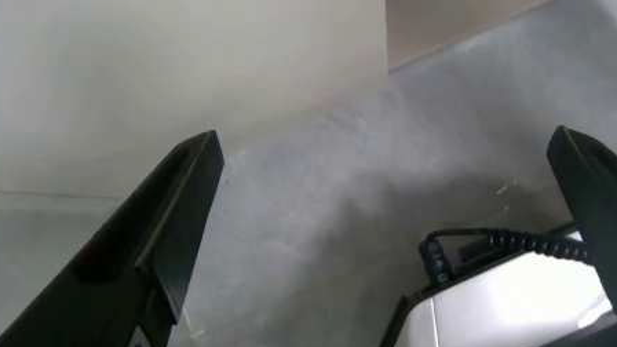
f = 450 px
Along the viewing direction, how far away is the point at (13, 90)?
256mm.
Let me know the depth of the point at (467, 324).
453mm.
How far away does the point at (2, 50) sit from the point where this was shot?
222mm.
